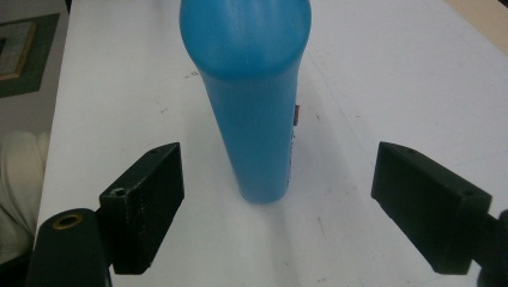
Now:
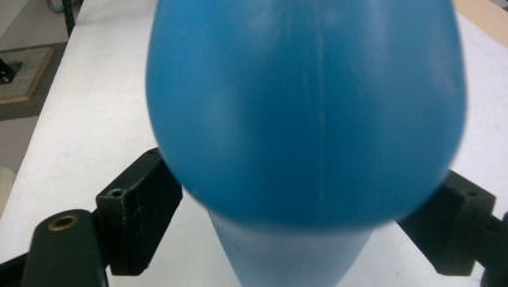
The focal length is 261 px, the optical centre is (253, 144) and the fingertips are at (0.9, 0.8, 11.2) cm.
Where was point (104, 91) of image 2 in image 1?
[111, 58]
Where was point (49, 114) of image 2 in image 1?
[68, 79]
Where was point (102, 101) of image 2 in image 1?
[111, 66]
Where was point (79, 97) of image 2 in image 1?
[90, 64]
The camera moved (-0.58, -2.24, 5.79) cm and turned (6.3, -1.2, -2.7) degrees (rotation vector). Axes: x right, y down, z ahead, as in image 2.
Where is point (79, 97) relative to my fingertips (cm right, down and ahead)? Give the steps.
In image 1: (90, 64)
Lens distortion: small
Corrected for the turn = (90, 64) rotated by (-6.3, 1.2, 2.7) degrees = (105, 88)
Parallax in x = 105 - 79 = 26 px
Pixels from centre = 105 - 253 = -148 px
Depth = (focal length × move right - pixels from centre × move ahead) / parallax = (261 × (-0.58) - (-148) × 5.79) / 26 = (-151.38 - (-856.92)) / 26 = 705.54 / 26 = 27.1 cm
Right of the camera ≈ -18.2 cm
Down from the camera ≈ -4.9 cm
Offset = (right, down, depth) - fingertips = (-18.2, -4.9, 27.1) - (0.9, 0.8, 11.2) = (-19.1, -5.7, 15.9) cm
Is that point where the fingertips would close? no
